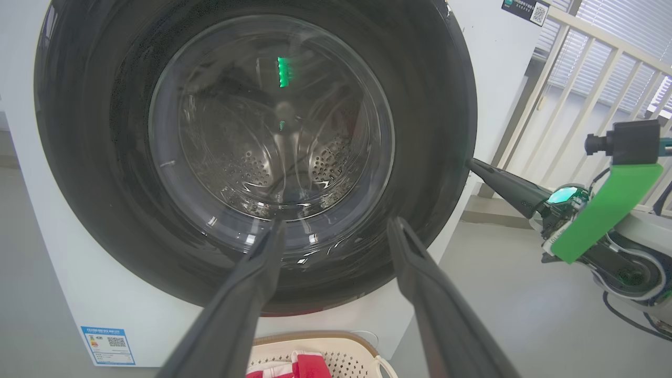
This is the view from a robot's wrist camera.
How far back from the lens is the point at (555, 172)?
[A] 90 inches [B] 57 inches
B
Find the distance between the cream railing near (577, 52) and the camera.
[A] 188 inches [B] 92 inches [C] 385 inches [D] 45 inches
D
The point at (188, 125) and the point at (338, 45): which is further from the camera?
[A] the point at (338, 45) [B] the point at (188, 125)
B
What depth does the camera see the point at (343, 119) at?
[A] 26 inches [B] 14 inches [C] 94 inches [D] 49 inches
B
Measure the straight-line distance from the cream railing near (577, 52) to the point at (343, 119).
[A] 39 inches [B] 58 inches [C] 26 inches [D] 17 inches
B
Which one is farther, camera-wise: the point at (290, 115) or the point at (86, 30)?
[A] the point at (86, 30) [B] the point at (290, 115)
B
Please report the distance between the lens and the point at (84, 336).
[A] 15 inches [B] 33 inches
A
